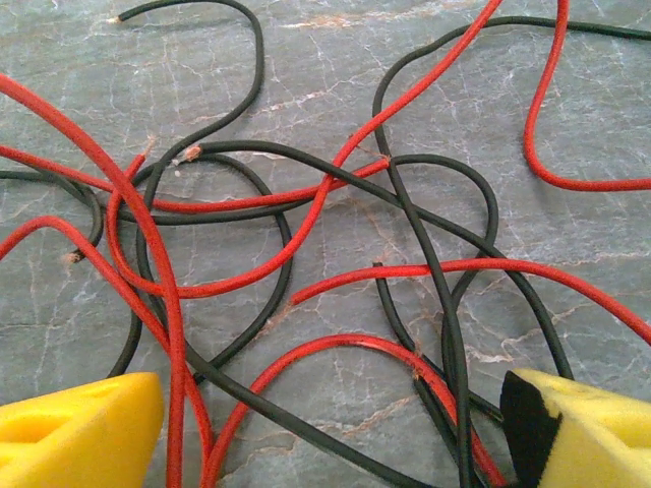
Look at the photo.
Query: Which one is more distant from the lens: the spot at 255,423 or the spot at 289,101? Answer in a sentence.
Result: It's the spot at 289,101.
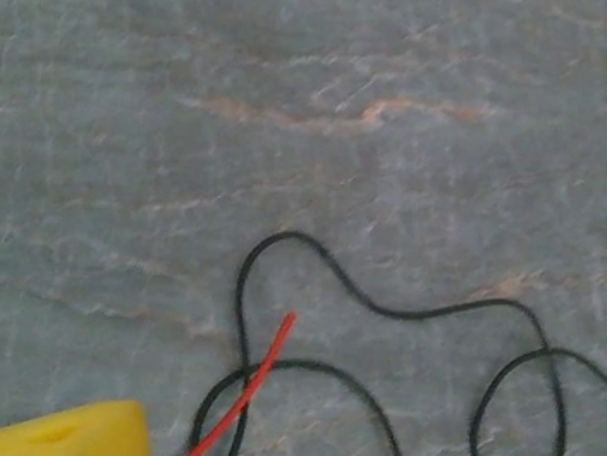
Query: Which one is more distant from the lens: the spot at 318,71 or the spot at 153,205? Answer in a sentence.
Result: It's the spot at 318,71.
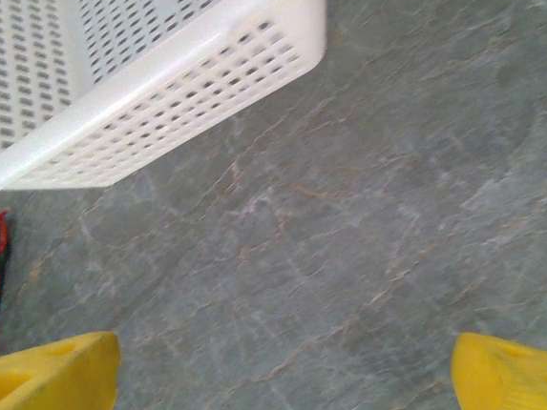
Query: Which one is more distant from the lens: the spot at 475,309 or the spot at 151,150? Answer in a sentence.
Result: It's the spot at 151,150.
